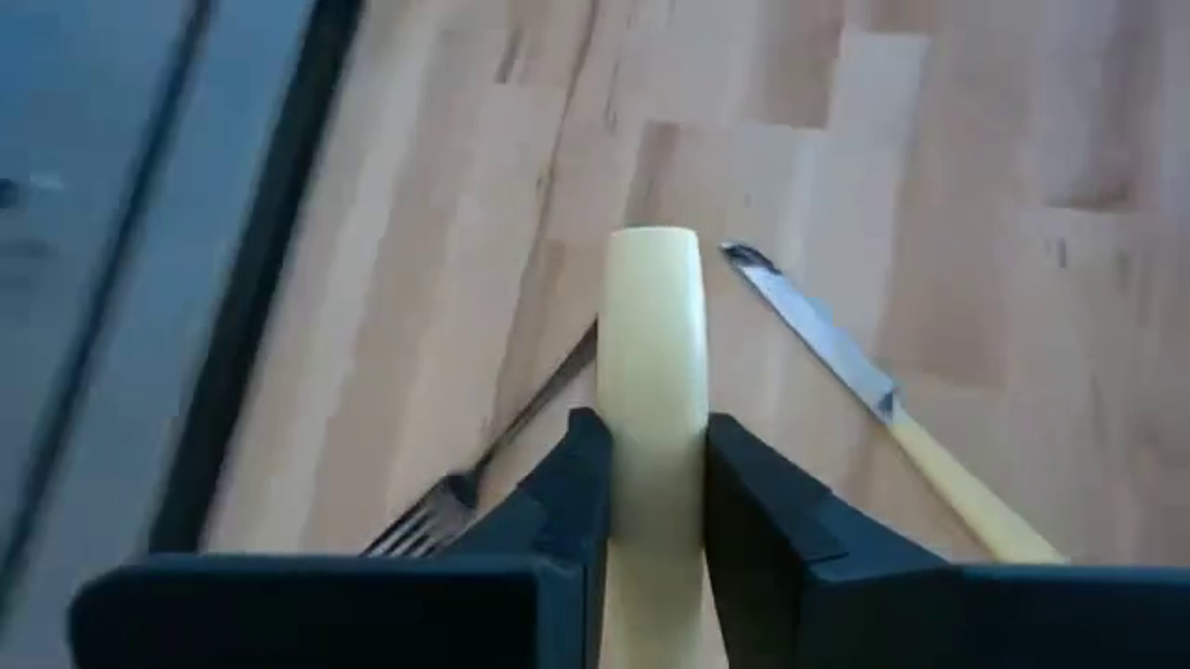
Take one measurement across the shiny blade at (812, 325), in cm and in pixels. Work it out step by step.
Physical size ≈ 10.5 cm
Edge pixels: (732, 242), (891, 406)
Size in pixels = √((891 − 732)² + (406 − 242)²) = 228 px
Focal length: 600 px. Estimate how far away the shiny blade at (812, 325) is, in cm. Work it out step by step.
Depth = focal length × physical size ÷ size in pixels = 600 × 10.5 ÷ 228 = 27.6 cm
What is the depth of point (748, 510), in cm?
7.9
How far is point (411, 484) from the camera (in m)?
0.31
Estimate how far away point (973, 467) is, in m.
0.25
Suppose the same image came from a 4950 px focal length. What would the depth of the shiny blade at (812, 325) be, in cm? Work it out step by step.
Depth = focal length × physical size ÷ size in pixels = 4950 × 10.5 ÷ 228 = 228.0 cm
